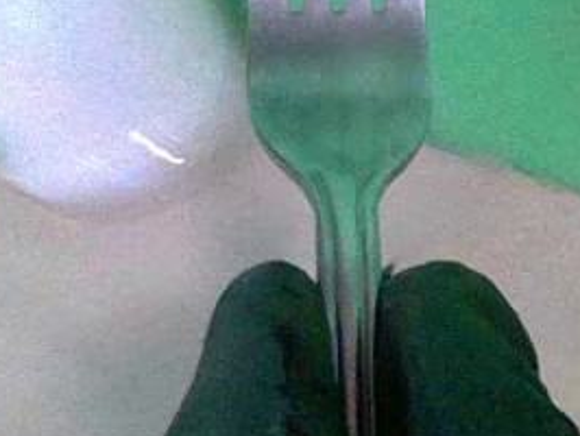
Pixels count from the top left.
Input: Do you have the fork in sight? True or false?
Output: true
